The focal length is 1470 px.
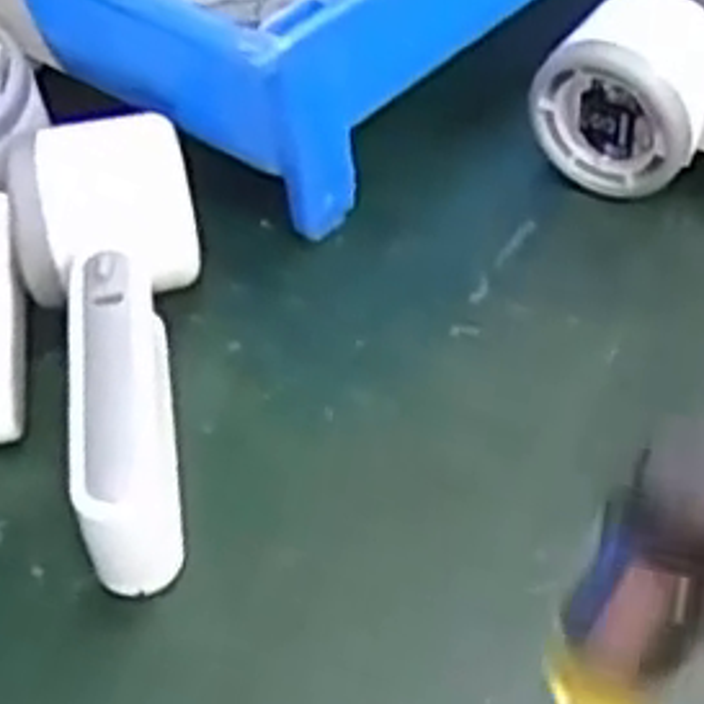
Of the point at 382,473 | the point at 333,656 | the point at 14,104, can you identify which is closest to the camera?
the point at 333,656

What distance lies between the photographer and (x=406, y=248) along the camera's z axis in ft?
1.668

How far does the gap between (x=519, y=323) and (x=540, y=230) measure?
0.050 m

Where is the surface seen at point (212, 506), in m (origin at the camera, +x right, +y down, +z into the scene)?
(-0.041, 0.045, 0.436)

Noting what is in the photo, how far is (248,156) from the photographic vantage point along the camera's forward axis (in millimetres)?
506

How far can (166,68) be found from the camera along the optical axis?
19.92 inches

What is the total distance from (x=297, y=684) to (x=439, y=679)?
0.037 metres

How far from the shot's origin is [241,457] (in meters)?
0.446

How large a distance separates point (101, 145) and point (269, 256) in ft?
0.230

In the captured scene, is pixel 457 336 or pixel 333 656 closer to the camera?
pixel 333 656

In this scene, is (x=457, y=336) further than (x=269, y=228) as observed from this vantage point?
No

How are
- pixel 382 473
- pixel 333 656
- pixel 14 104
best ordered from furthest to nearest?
pixel 14 104 > pixel 382 473 > pixel 333 656

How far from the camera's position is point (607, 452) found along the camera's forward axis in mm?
427

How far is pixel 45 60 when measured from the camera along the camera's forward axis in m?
0.568

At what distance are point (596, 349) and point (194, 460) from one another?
12.9 cm

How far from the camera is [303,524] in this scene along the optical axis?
0.429m

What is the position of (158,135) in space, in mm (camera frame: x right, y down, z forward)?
(-64, -72, 493)

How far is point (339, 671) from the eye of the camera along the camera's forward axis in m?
0.394

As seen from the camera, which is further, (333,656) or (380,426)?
(380,426)

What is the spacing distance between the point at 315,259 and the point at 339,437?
8.6cm

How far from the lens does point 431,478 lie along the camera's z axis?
1.423 ft

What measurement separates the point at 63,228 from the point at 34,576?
11.3cm

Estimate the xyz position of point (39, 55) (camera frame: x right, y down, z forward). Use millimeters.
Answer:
(-119, -113, 568)
